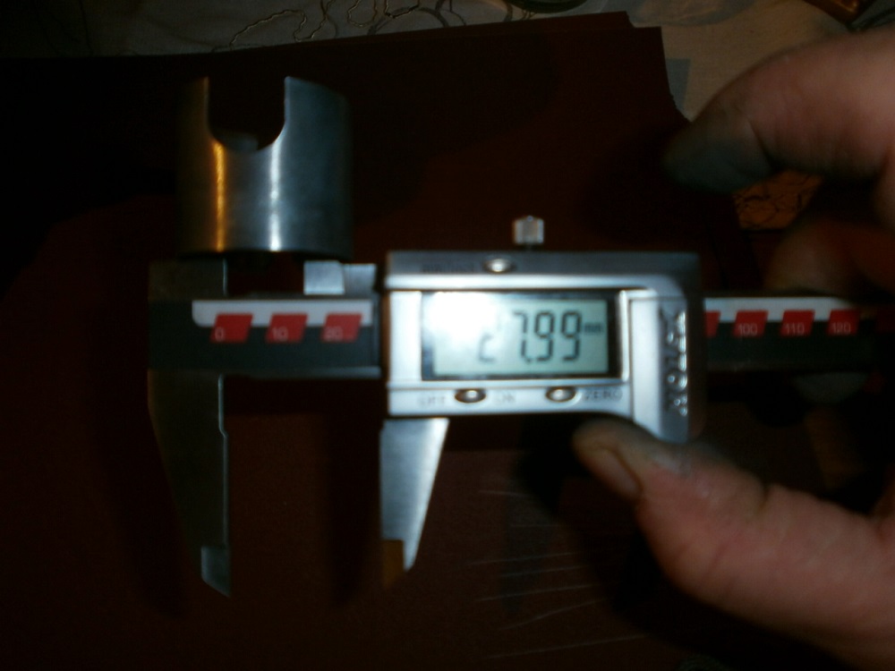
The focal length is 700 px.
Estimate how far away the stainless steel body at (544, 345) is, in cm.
13.3
